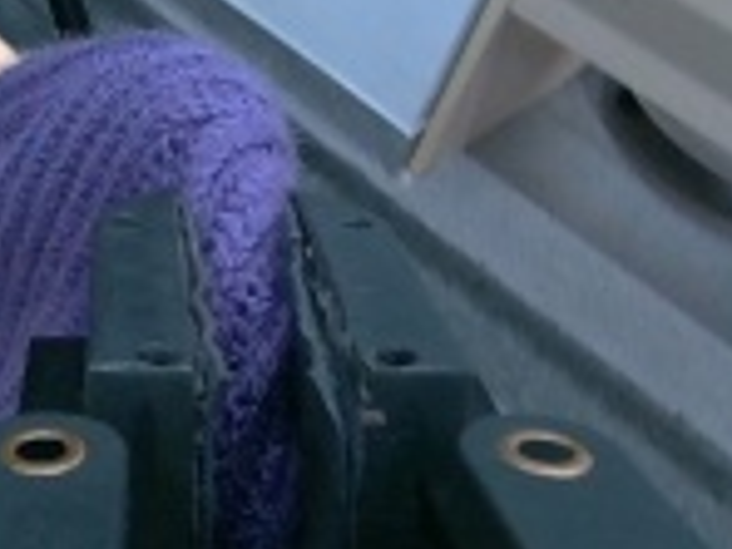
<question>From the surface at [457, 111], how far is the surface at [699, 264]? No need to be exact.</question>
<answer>0.5 metres</answer>
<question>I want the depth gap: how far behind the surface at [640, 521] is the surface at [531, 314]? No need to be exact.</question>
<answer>1.5 metres</answer>
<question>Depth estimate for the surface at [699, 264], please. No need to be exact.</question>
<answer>1.8 metres</answer>
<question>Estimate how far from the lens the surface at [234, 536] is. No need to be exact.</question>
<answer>0.1 metres</answer>
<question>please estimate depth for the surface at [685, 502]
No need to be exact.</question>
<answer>1.4 metres</answer>
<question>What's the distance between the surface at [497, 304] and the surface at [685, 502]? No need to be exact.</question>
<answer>0.3 metres</answer>
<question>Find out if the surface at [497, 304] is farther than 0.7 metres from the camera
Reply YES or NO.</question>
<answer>YES</answer>
